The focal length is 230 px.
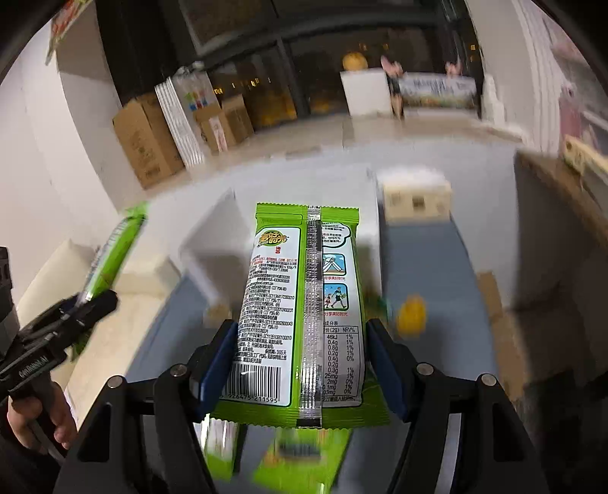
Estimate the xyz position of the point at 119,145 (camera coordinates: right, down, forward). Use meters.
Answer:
(-0.795, -0.517, 0.705)

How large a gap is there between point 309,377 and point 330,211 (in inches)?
4.42

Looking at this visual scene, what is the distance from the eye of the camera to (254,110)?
928mm

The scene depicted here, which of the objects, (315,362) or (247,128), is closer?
(315,362)

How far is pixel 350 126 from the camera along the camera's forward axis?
2.042ft

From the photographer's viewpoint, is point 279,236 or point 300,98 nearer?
point 279,236

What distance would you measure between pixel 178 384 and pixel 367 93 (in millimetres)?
910

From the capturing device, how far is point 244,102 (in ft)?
2.954

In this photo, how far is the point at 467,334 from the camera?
0.230 meters

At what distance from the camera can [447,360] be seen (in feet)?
0.718

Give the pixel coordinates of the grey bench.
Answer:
[421, 258]

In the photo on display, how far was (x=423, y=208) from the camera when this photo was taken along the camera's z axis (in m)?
0.388

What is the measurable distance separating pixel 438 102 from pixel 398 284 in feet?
2.286

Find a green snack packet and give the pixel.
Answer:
(299, 304)

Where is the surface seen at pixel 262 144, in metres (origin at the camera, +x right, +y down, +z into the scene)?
(-0.128, -0.404, 0.719)

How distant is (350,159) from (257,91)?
0.730 meters

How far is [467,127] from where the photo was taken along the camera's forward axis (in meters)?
0.457

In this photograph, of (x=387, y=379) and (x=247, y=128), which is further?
(x=247, y=128)

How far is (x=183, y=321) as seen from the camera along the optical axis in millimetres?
382
